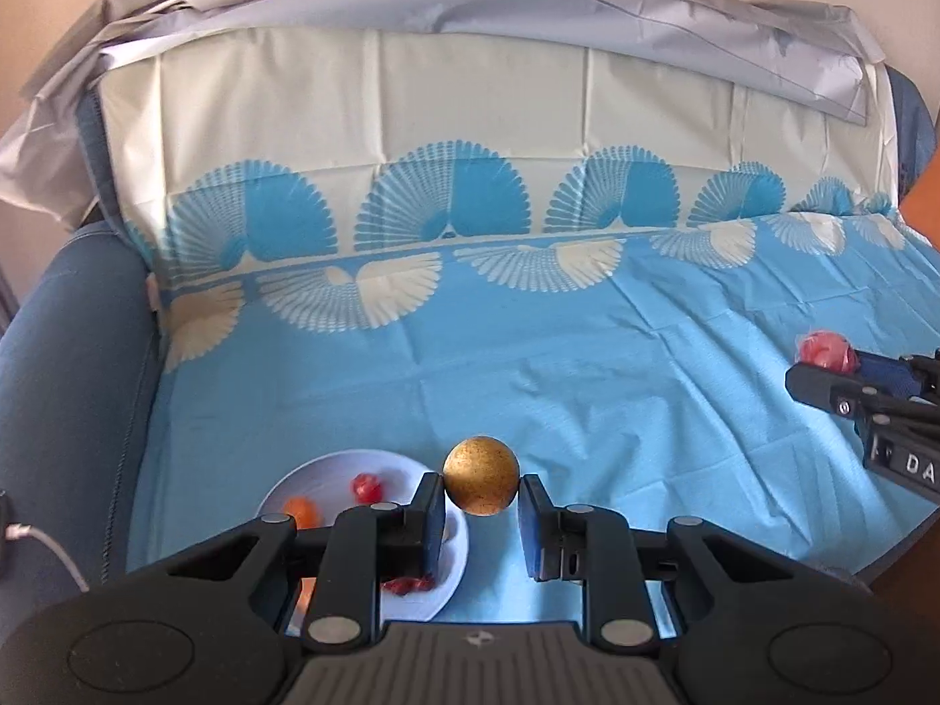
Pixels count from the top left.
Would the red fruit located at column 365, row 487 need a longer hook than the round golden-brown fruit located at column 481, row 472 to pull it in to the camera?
Yes.
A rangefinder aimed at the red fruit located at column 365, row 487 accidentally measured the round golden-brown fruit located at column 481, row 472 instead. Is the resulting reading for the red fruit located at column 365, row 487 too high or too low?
Too low.
